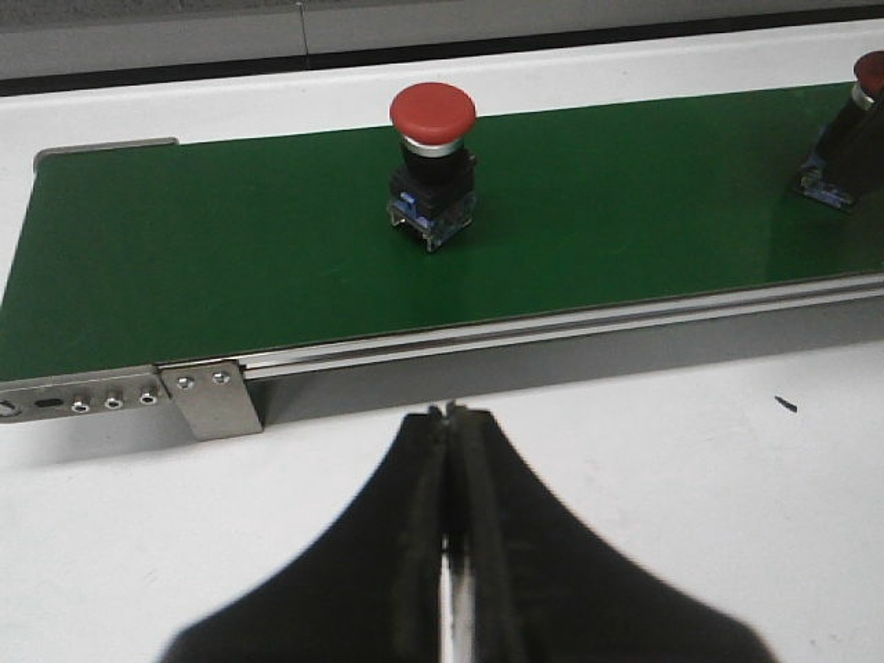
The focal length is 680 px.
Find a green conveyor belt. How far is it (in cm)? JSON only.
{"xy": [235, 247], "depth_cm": 34.4}
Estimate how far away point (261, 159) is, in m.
0.384
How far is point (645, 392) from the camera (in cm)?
38.0
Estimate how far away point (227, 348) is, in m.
0.307
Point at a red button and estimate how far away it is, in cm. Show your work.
Location: (434, 113)
Endpoints: (390, 113), (475, 113)
Apparent size = 475 - 390 = 85 px
Physical size ≈ 3.7 cm
Depth = focal length × physical size / apparent size = 680 × 3.7 / 85 = 29.6 cm
